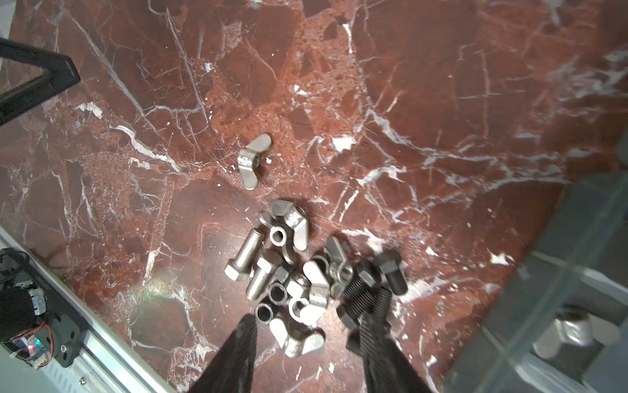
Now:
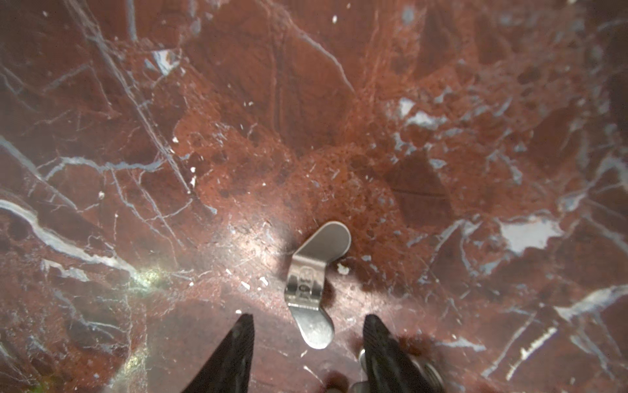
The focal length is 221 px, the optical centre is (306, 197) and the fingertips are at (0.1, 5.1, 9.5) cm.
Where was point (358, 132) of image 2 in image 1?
[278, 97]
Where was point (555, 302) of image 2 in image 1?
[356, 176]
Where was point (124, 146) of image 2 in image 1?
[184, 101]
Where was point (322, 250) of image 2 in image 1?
[258, 145]
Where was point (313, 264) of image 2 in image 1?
[251, 149]
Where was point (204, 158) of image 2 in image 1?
[216, 106]
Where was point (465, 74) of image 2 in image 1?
[317, 76]
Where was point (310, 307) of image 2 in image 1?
[248, 168]
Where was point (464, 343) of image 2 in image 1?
[320, 200]
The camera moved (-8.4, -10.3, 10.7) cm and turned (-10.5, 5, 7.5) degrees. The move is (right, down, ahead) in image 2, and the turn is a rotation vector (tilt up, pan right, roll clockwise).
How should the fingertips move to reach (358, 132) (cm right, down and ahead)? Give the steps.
Match in image 1: (278, 97)
Lens distortion: small
Without the rotation = (278, 97) rotated by (10.5, -5, -7.5) degrees = (236, 47)
Parallax in x = 236 - 358 = -122 px
Pixels from centre = 236 - 306 = -70 px
Depth = (focal length · move right - pixels from centre · move ahead) / parallax = (221 · (-8.4) - (-70) · 10.7) / (-122) = (-1856.4 - (-749)) / (-122) = -1107.4 / (-122) = 9.1 cm
Right of the camera ≈ 2.1 cm
Down from the camera ≈ -2.5 cm
From the fingertips = (right, down, depth) - fingertips = (2.1, -2.5, 9.1) - (0.1, 5.1, 9.5) = (2.0, -7.6, -0.4) cm
Between the fingers? no
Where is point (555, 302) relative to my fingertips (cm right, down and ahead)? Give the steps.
Match in image 1: (356, 176)
Lens distortion: small
Without the rotation = (356, 176) rotated by (10.5, -5, -7.5) degrees = (332, 129)
Parallax in x = 332 - 555 = -223 px
Pixels from centre = 332 - 306 = 26 px
Depth = (focal length · move right - pixels from centre · move ahead) / parallax = (221 · (-8.4) - 26 · 10.7) / (-223) = (-1856.4 - 278.2) / (-223) = -2134.6 / (-223) = 9.6 cm
Right of the camera ≈ 10.9 cm
Down from the camera ≈ 4.3 cm
From the fingertips = (right, down, depth) - fingertips = (10.9, 4.3, 9.6) - (0.1, 5.1, 9.5) = (10.8, -0.8, 0.1) cm
Between the fingers? no
